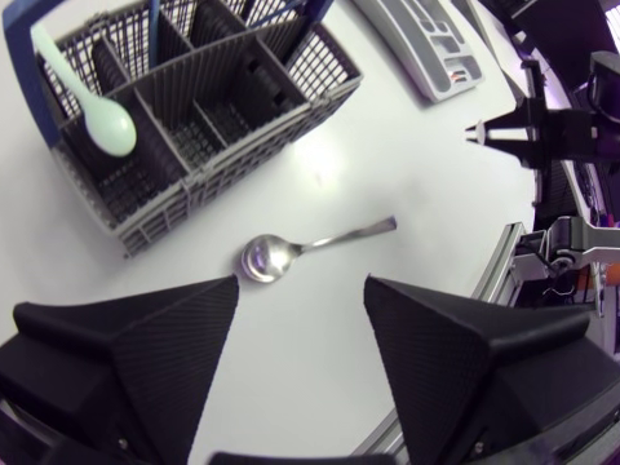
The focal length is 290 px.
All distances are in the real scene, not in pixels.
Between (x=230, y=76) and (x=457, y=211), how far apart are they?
1.237ft

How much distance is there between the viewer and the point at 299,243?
0.974ft

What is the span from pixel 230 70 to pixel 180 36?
5.9 cm

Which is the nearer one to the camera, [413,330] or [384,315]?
[413,330]

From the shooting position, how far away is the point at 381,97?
38.4 centimetres

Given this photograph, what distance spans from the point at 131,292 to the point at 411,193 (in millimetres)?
350

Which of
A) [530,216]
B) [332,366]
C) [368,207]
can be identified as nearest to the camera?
[332,366]

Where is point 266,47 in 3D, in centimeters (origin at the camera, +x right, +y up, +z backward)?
(-3.5, 15.3, -20.6)

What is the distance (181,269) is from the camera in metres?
0.24

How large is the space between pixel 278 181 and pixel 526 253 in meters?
0.43

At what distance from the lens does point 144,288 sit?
0.742 feet

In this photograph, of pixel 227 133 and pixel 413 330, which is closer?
pixel 413 330

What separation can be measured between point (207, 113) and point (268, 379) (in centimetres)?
26.6

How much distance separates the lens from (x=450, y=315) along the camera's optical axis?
0.06m

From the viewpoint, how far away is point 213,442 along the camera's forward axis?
22.6cm

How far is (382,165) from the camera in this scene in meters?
0.36

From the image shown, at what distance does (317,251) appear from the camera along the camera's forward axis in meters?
0.30

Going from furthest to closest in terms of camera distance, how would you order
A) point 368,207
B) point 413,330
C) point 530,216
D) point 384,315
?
point 530,216
point 368,207
point 384,315
point 413,330

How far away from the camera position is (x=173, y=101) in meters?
0.19

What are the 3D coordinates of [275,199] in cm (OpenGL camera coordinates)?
(-3.5, 3.3, -29.3)

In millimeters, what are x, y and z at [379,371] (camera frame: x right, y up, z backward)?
(83, -167, -317)

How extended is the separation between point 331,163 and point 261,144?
15.4cm

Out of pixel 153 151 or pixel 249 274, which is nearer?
pixel 153 151
